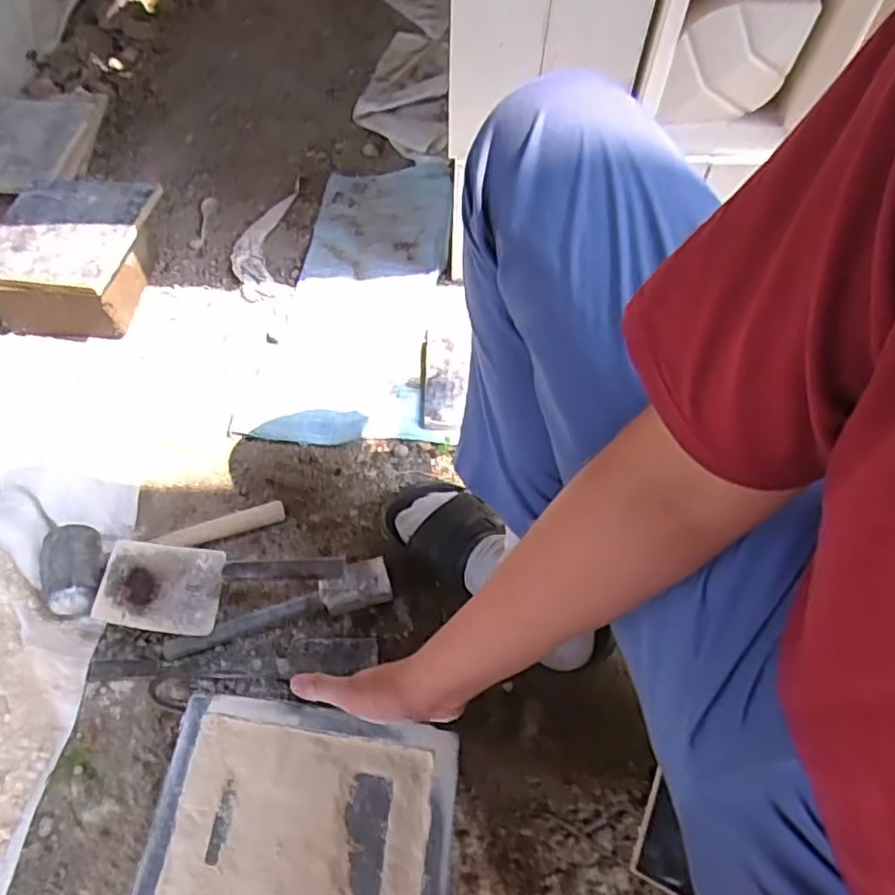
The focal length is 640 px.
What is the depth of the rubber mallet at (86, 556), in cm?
76.9
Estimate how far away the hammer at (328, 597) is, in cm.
71.3
